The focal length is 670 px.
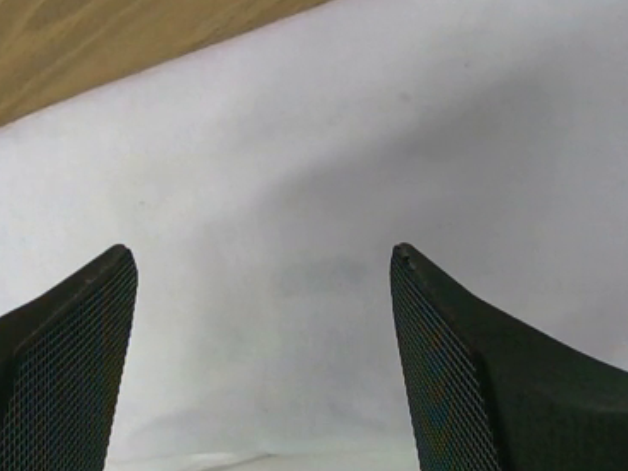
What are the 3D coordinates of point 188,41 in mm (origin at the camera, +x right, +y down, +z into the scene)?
(-36, -55, 186)

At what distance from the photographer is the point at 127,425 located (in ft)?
0.723

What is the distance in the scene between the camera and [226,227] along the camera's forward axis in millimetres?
196

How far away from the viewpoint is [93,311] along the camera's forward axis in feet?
0.379

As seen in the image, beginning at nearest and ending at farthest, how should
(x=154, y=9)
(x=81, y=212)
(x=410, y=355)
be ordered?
(x=410, y=355) < (x=154, y=9) < (x=81, y=212)

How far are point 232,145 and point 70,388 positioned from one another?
9.9 cm

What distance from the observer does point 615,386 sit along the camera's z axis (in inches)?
2.93

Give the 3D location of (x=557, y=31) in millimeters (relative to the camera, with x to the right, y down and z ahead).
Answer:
(58, -49, 158)

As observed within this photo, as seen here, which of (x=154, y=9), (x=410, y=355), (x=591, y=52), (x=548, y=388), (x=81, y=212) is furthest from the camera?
(x=81, y=212)

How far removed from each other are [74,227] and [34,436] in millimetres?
129

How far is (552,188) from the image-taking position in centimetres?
16.7

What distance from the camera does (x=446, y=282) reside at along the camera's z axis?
0.120 metres

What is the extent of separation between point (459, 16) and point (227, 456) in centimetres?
14.6

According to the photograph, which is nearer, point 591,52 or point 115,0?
point 591,52

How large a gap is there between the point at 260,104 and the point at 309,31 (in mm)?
24

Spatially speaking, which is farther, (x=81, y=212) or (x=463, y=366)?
(x=81, y=212)

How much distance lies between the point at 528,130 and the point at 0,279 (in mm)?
173

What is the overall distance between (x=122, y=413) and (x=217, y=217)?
7.5cm

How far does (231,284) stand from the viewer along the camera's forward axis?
0.654 ft

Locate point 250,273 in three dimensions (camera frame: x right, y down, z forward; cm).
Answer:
(-1.9, 1.1, 19.7)

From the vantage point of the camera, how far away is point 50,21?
19.8 centimetres

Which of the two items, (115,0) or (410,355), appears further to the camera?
(115,0)

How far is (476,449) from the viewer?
85 mm
